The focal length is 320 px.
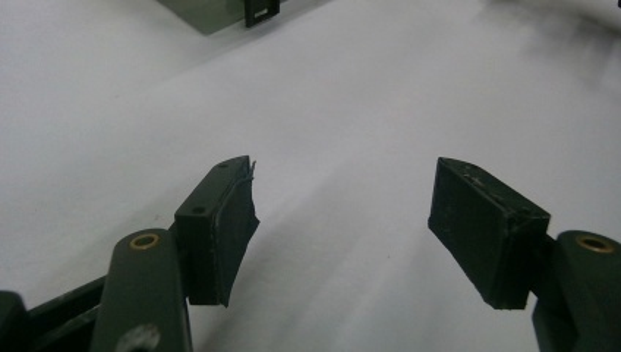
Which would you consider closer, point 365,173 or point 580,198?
point 365,173

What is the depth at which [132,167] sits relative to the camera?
0.431 feet

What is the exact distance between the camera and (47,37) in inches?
6.27

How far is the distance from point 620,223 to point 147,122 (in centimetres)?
25.8

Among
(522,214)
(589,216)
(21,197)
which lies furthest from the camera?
(589,216)

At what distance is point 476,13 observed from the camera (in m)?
0.283

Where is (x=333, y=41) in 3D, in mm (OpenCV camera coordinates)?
(15, -89, 211)

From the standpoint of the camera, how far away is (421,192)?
0.159 meters

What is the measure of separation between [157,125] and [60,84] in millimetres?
49

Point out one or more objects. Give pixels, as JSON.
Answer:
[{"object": "case", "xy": [213, 12]}]

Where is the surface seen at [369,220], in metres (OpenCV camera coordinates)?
(0.027, 0.020, 0.143)

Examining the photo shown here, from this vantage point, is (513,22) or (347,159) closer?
(347,159)

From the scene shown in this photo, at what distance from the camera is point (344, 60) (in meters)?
0.203

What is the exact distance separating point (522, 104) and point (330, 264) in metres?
0.190

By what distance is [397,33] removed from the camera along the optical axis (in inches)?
9.30

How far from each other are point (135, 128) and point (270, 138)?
0.061 m

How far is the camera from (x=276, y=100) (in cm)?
17.0

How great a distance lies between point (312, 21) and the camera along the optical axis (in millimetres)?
219
